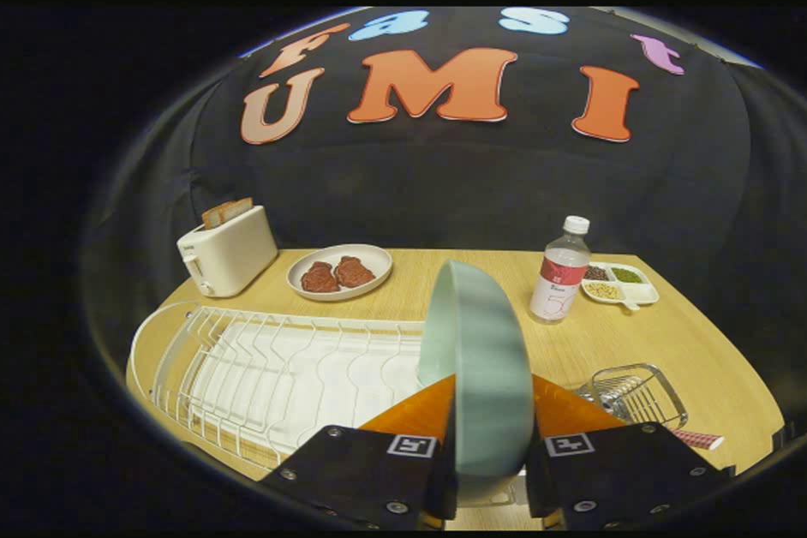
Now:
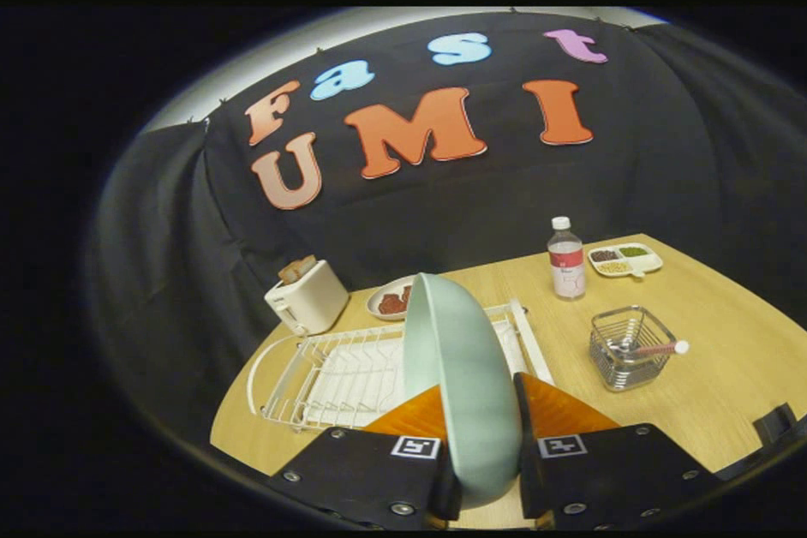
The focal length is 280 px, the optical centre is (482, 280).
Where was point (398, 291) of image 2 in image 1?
[333, 261]
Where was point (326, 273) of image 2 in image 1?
[257, 223]
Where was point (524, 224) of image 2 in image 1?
[508, 213]
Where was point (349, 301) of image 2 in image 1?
[274, 262]
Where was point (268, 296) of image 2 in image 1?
[181, 241]
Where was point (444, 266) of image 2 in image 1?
[394, 240]
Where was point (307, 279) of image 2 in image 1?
[228, 227]
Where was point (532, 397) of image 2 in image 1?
on the gripper
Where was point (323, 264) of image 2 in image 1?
[257, 211]
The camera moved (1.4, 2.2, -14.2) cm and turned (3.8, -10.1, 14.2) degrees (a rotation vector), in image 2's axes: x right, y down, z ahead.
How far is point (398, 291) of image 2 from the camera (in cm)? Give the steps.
Same point in image 1: (333, 261)
Lens distortion: too large to triangulate
Estimated depth ≈ 67.6 cm
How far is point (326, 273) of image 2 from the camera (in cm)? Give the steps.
Same point in image 1: (257, 223)
Lens distortion: too large to triangulate
Estimated depth ≈ 64.2 cm
